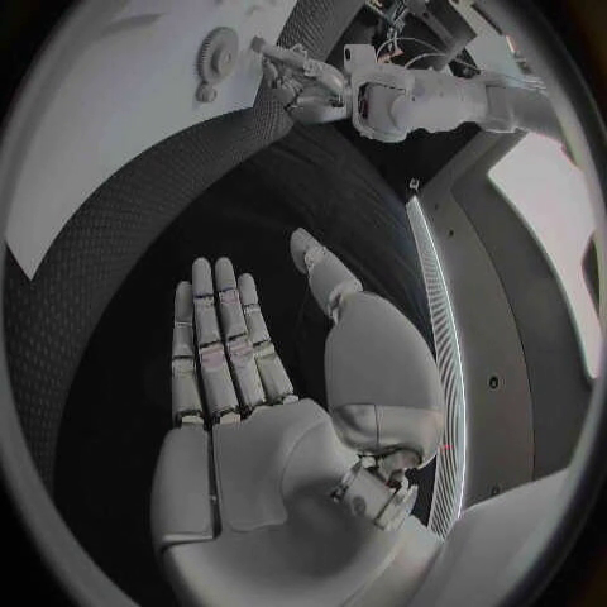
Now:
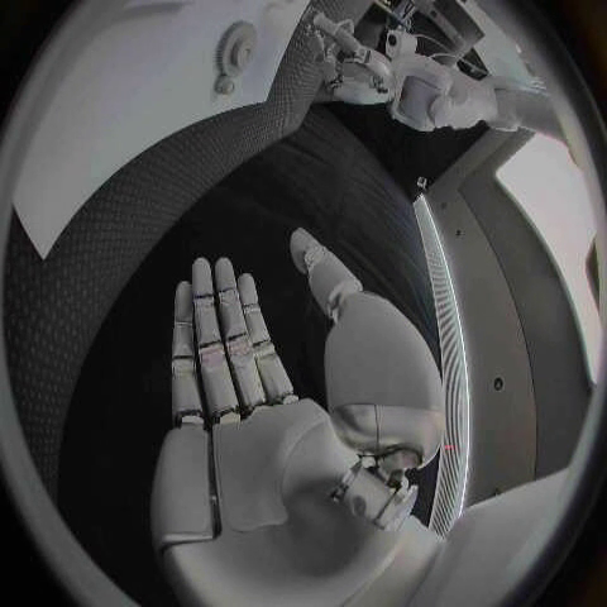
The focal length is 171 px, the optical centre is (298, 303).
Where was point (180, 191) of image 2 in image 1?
[166, 200]
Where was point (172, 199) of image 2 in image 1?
[158, 208]
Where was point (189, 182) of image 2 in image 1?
[175, 190]
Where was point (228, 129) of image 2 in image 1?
[214, 135]
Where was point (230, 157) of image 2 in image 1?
[218, 163]
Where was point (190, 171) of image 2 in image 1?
[176, 179]
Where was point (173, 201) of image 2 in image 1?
[159, 210]
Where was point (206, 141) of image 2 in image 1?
[192, 148]
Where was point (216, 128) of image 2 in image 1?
[202, 134]
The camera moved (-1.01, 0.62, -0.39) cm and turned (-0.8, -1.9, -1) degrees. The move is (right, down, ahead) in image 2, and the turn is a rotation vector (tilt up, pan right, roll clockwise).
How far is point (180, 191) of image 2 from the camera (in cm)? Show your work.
Same point in image 1: (166, 200)
Lens distortion: too large to triangulate
Depth by eye ≈ 20.6 cm
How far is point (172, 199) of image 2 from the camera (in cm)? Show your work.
Same point in image 1: (158, 208)
Lens distortion: too large to triangulate
Depth by eye ≈ 19.8 cm
